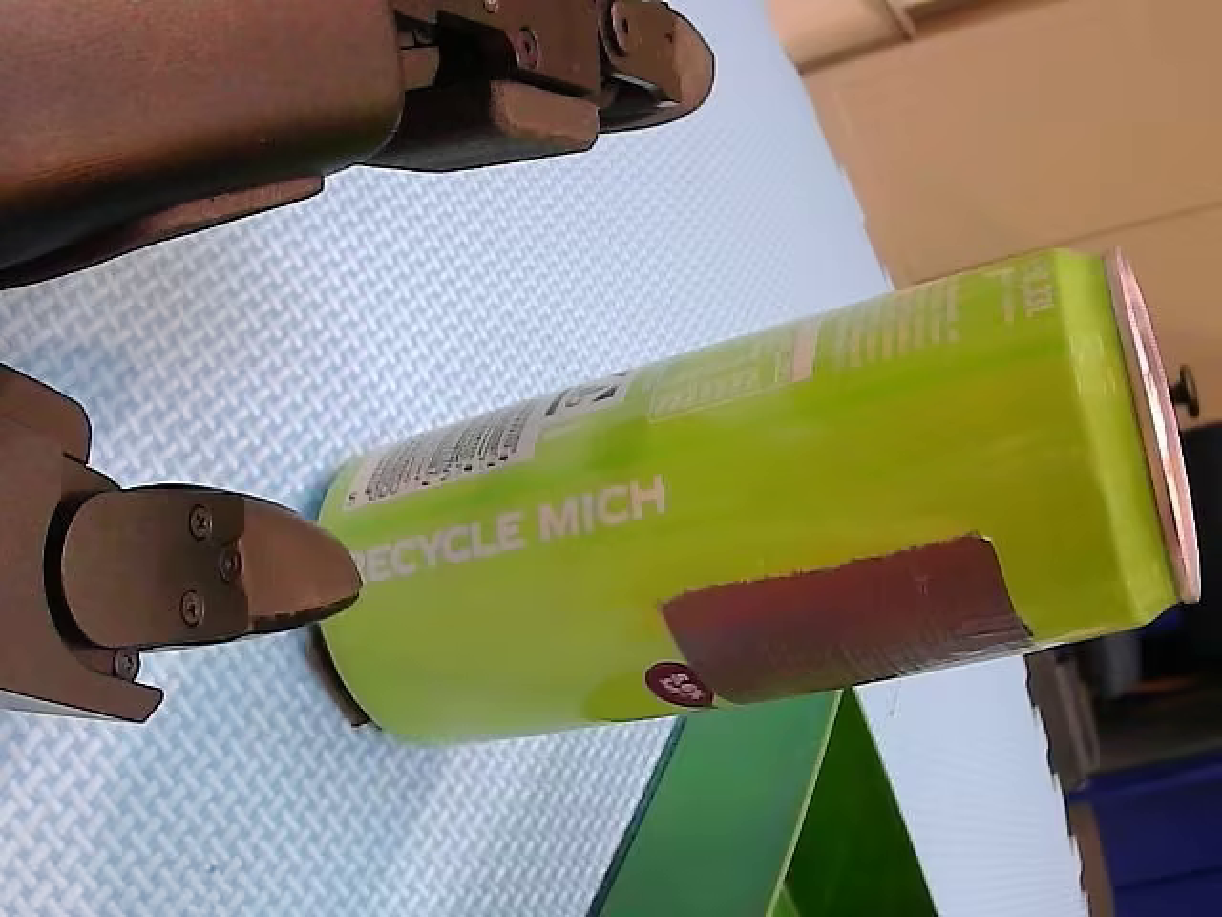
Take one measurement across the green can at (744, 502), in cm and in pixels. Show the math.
True span ≈ 5.3 cm
Edges: (709, 348), (788, 695)
Span in the image = sqrt((788 - 709)^2 + (695 - 348)^2) = 356 px
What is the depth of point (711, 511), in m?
0.18
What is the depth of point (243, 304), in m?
0.22
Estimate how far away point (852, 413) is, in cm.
16.6
